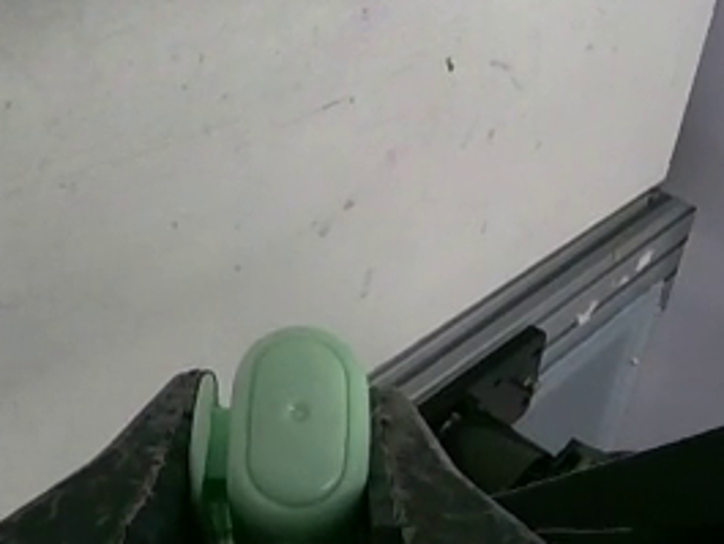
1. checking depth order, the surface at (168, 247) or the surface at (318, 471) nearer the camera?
The surface at (318, 471)
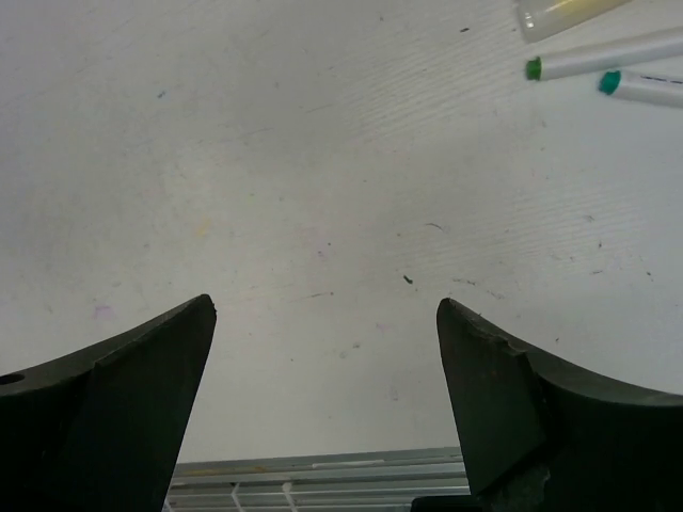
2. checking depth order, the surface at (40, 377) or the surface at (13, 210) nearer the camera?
The surface at (40, 377)
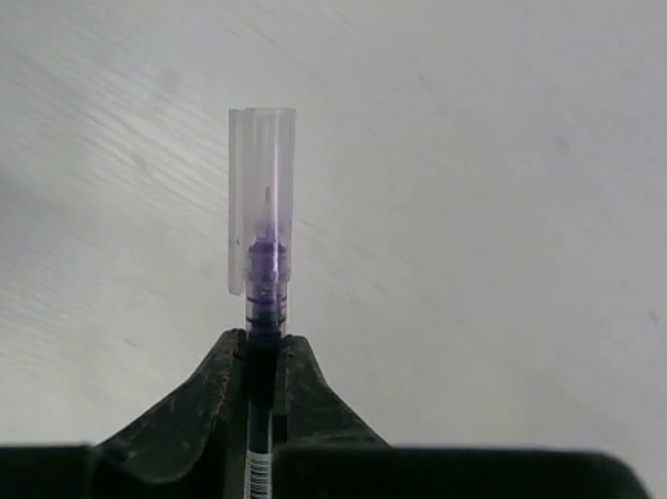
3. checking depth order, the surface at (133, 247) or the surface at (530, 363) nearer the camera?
The surface at (133, 247)
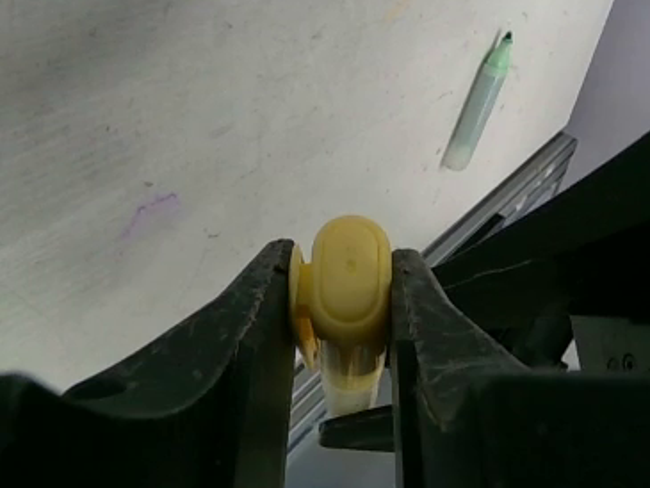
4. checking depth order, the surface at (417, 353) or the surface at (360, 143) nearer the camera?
The surface at (417, 353)
